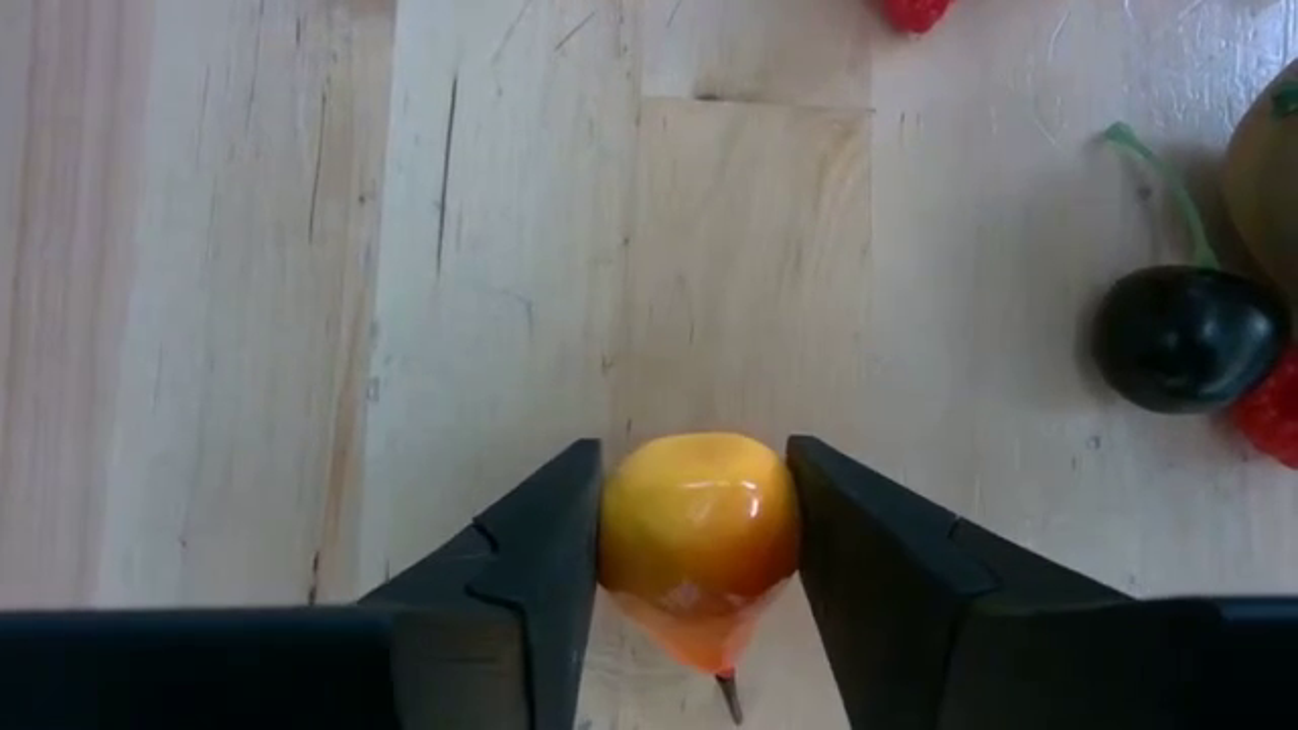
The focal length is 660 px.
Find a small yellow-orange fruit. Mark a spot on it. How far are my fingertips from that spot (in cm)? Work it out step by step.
Where the fingertips would meet: at (706, 476), depth: about 10.9 cm
Small yellow-orange fruit: at (696, 532), depth: about 9.0 cm
Forward = object depth - fingertip depth = 9.0 - 10.9 = -1.9 cm
Right of the fingertips: about -0.3 cm
Down from the fingertips: about 0.4 cm
Distance = sqrt(forward^2 + right^2 + down^2) = sqrt((-1.9)^2 + (-0.3)^2 + 0.4^2) = 2.0 cm
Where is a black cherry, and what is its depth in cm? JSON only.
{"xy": [1181, 337], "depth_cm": 10.4}
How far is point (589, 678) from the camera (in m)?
0.113
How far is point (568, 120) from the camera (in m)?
0.121
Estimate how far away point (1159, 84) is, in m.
0.126
